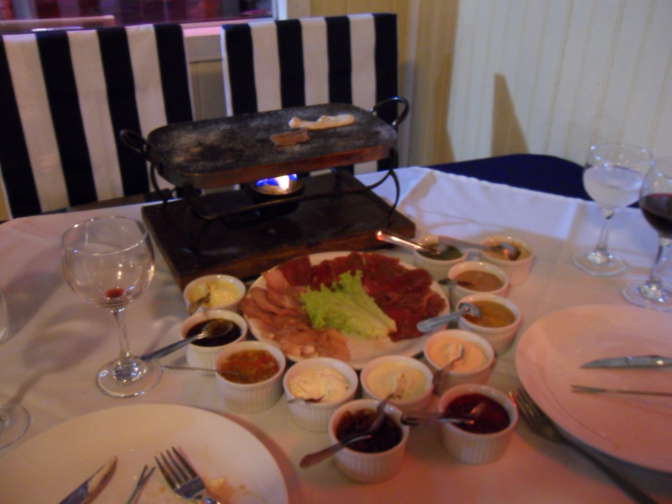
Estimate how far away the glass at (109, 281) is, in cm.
66.5
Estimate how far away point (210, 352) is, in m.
0.71
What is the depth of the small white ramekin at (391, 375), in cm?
66.0
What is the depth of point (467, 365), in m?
0.68
